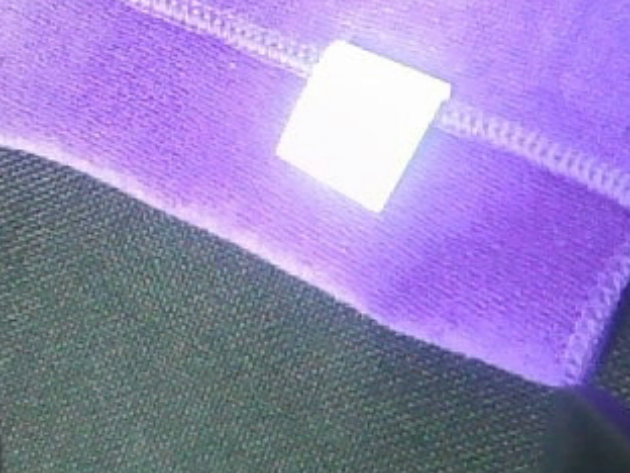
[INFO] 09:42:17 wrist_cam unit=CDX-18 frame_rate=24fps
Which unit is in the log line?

The unit in the log line is CDX-18.

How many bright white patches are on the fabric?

Just one

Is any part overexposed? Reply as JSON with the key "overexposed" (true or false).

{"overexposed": true}

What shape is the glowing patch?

Roughly square

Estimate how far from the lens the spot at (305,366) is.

9.2 in

